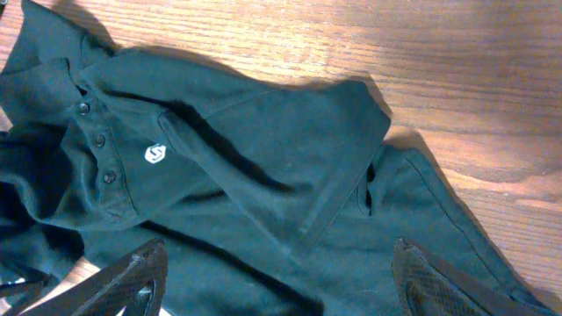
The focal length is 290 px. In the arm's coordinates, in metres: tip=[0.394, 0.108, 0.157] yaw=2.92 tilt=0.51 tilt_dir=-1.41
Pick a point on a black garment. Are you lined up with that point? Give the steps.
Black garment: pixel (279, 201)
Spot straight below the gripper: (316, 205)
Offset right in the picture ≈ -0.030 m
Offset up in the picture ≈ 0.003 m
Picture right, in the arm's axes = (cos(yaw), sin(yaw)) = (cos(2.92), sin(2.92)) = (-0.976, 0.220)
Picture up, in the arm's axes = (-sin(yaw), cos(yaw)) = (-0.220, -0.976)
Move = offset right × picture right + offset up × picture up = -0.030 × (-0.976, 0.220) + 0.003 × (-0.220, -0.976) = (0.029, -0.010) m
Target = tip + move = (0.394, 0.108) + (0.029, -0.010) = (0.423, 0.098) m
Distance to move = √(0.029² + (-0.010)²) = 0.031 m
Lined up (within 0.02 m)? 0.031 ≥ 0.02, so no
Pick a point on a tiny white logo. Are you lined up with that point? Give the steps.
Tiny white logo: pixel (154, 154)
Spot straight below the gripper: (316, 205)
Offset right in the picture ≈ -0.155 m
Offset up in the picture ≈ 0.045 m
Picture right, in the arm's axes = (cos(yaw), sin(yaw)) = (cos(2.92), sin(2.92)) = (-0.976, 0.220)
Picture up, in the arm's axes = (-sin(yaw), cos(yaw)) = (-0.220, -0.976)
Move = offset right × picture right + offset up × picture up = -0.155 × (-0.976, 0.220) + 0.045 × (-0.220, -0.976) = (0.141, -0.078) m
Target = tip + move = (0.394, 0.108) + (0.141, -0.078) = (0.535, 0.030) m
Distance to move = √(0.141² + (-0.078)²) = 0.161 m
Lined up (within 0.02 m)? 0.161 ≥ 0.02, so no
